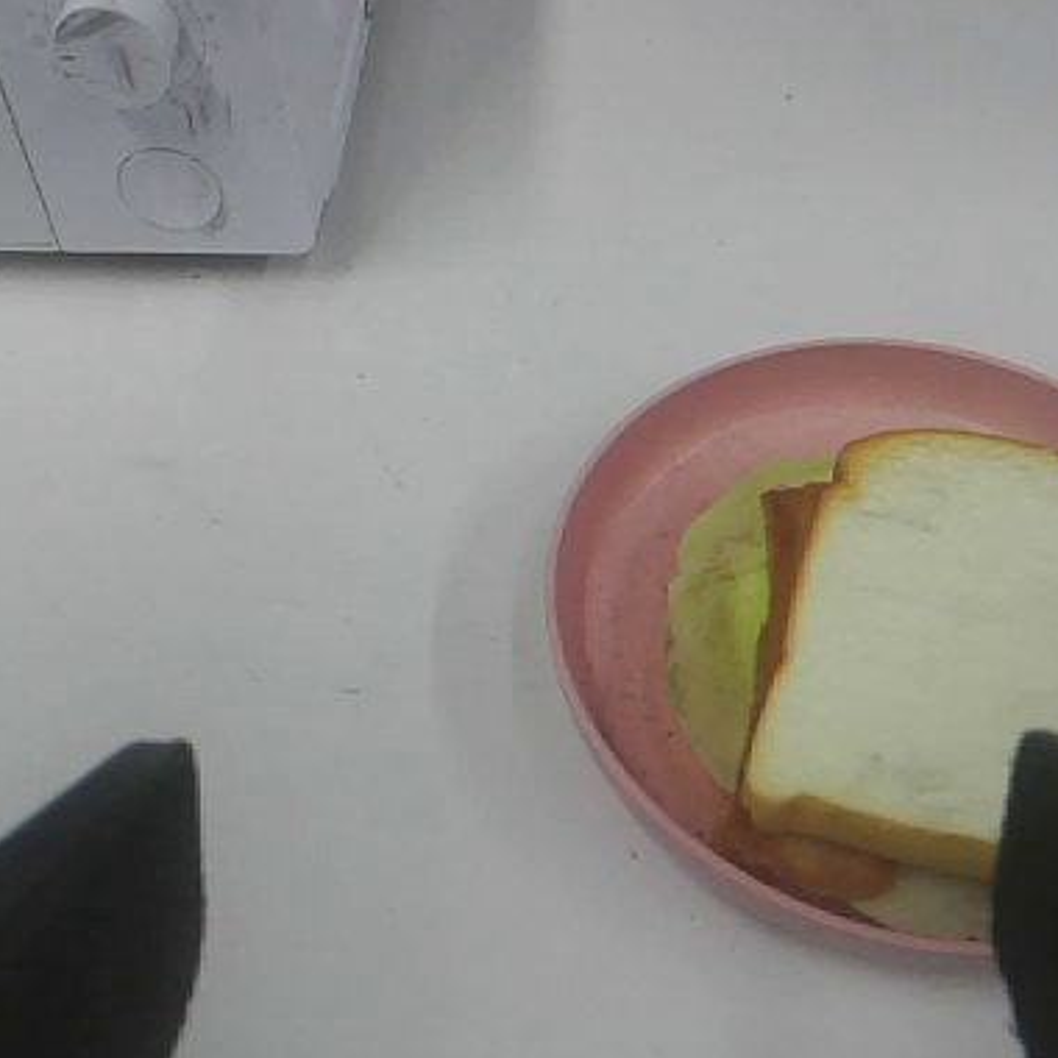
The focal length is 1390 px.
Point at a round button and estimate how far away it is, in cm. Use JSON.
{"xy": [171, 187], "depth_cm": 48.9}
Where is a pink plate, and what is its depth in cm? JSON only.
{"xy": [753, 410], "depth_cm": 46.3}
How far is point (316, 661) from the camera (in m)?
0.417
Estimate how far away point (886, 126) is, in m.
0.596
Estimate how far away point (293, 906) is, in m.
0.368
